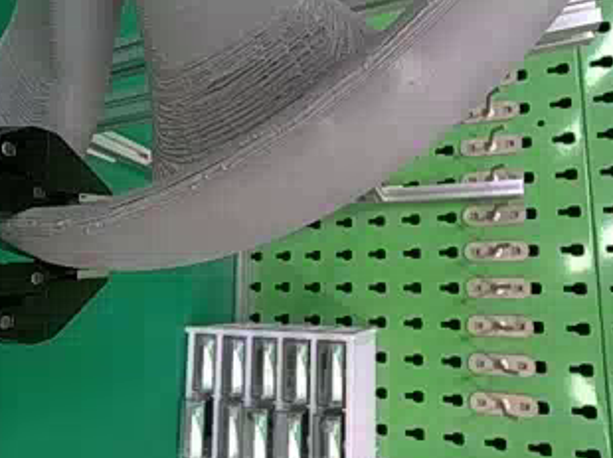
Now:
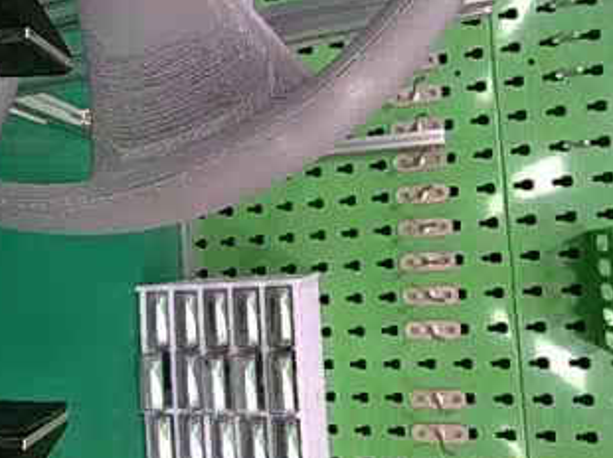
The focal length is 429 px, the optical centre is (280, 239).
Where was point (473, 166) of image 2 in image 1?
[557, 224]
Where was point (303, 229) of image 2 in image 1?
[362, 280]
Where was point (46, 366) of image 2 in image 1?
[87, 403]
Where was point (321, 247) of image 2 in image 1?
[380, 301]
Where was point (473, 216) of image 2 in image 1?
[556, 279]
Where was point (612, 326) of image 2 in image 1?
out of view
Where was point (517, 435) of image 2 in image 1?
out of view
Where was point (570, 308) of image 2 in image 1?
out of view
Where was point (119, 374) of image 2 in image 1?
[160, 416]
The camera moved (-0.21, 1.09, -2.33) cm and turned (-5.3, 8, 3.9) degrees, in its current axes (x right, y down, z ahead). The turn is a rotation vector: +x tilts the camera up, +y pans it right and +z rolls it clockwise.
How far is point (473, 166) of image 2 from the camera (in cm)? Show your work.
In image 1: (557, 224)
Lens distortion: small
Without the rotation = (557, 224) rotated by (5.3, -8, -3.9) degrees = (478, 171)
Shift in x = 478 − 473 = 5 px, too small to triangulate
Estimated depth ≈ 61.2 cm
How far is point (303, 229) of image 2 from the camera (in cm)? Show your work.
In image 1: (362, 280)
Lens distortion: small
Without the rotation = (362, 280) rotated by (5.3, -8, -3.9) degrees = (302, 236)
Shift in y = 236 − 229 = 7 px, too small to triangulate
Estimated depth ≈ 67.1 cm
